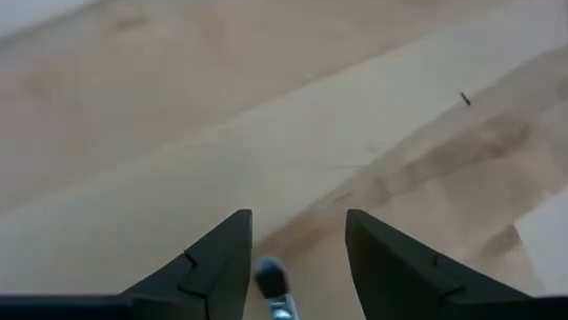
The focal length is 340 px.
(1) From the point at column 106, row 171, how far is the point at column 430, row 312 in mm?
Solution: 100
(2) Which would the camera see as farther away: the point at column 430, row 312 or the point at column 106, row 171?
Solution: point at column 106, row 171
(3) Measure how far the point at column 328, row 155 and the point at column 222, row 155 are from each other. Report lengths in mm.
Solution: 40
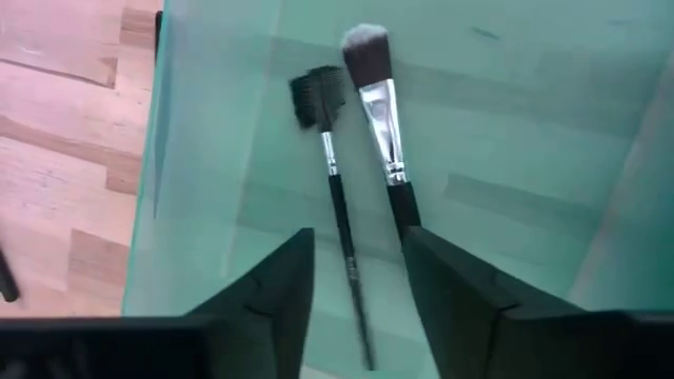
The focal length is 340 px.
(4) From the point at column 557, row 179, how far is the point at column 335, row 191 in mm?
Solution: 100
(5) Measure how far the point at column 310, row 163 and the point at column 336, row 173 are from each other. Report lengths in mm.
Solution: 14
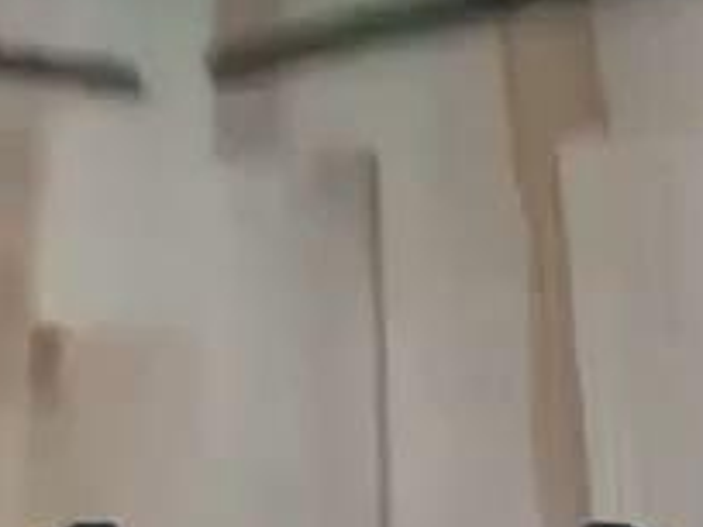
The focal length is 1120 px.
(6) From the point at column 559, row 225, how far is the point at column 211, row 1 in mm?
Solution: 115
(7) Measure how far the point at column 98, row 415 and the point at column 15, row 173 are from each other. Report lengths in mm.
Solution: 74
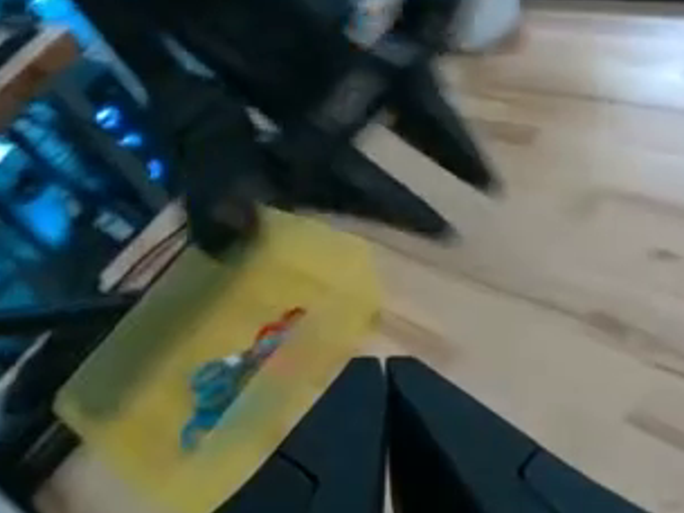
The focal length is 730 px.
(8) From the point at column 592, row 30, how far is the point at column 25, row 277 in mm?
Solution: 2361
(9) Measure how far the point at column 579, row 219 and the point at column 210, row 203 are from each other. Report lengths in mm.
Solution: 365
